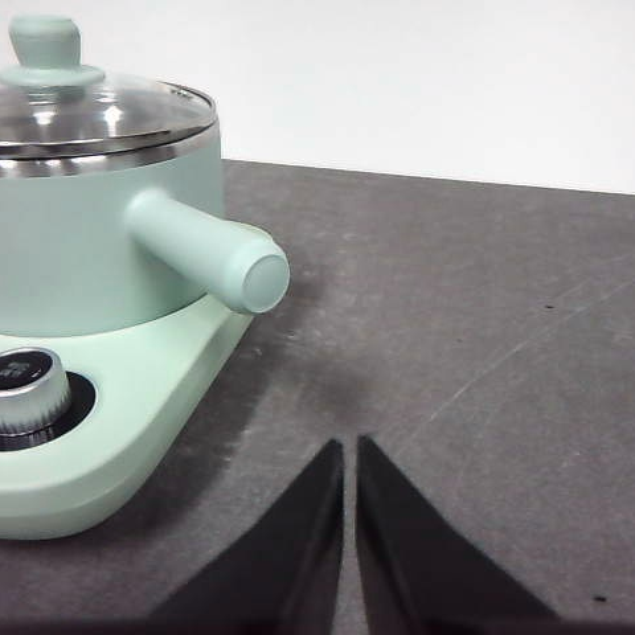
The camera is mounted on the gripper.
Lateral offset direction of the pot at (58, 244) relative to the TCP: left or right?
Left.
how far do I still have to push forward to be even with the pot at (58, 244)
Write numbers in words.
Six inches.
